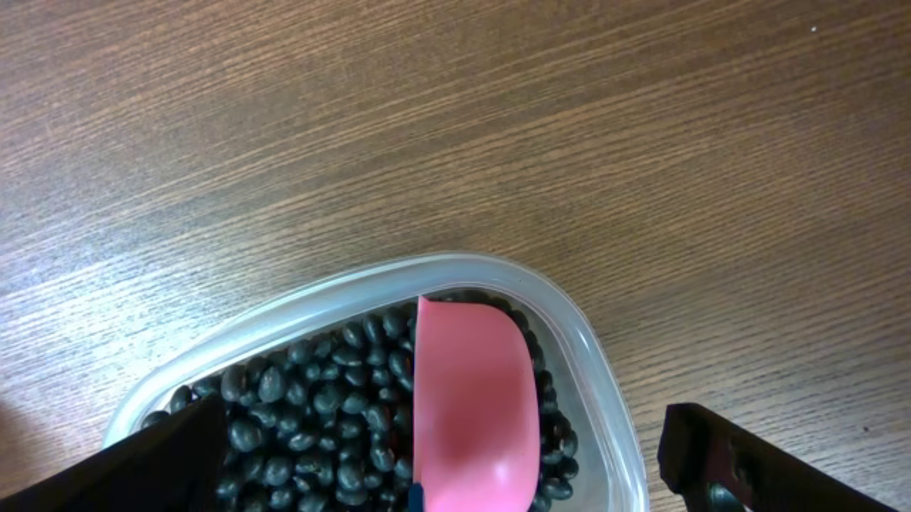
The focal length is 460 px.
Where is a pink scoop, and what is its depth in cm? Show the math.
Pixel: (476, 398)
Edge pixels: (414, 404), (537, 404)
Size in pixels = 537 − 414 = 123 px
Real size ≈ 3.6 cm
Distance from the camera = focal length × real size ÷ size in pixels = 460 × 3.6 ÷ 123 = 13.5 cm
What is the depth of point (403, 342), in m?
0.16
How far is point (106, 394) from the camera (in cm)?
22.0
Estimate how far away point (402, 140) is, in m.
0.21
